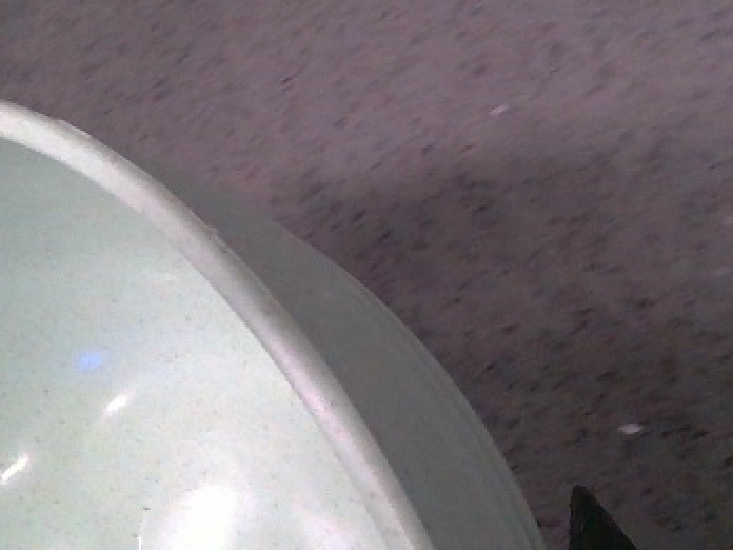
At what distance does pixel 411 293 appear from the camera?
219mm

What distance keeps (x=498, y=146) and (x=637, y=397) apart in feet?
0.244

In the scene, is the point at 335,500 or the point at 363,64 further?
the point at 363,64

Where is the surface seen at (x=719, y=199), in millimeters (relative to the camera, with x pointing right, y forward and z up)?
(81, 188, 18)

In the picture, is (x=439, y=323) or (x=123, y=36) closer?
(x=439, y=323)

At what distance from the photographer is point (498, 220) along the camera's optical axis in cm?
21.3

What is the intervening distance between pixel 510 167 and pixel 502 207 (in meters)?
0.011

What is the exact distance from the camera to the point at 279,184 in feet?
0.811

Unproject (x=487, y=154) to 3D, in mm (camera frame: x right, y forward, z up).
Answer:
(32, 220, 31)

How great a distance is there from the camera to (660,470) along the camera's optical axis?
180 millimetres

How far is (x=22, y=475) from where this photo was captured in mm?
148

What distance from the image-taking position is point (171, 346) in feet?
0.441

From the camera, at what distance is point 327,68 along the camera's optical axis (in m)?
0.250

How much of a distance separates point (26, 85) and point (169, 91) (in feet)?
0.204

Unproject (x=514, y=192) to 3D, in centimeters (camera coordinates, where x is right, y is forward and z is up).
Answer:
(3.8, 21.3, 2.1)

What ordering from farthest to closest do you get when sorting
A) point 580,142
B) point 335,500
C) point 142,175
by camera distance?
point 580,142
point 335,500
point 142,175

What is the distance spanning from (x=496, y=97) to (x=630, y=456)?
9.9 cm

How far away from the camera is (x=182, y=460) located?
142mm

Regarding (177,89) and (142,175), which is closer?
(142,175)

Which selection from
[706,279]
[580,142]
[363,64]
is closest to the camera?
[706,279]

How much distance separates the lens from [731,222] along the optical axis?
0.186m

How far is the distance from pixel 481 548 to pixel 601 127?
0.524 ft

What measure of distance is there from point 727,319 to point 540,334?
0.143 ft
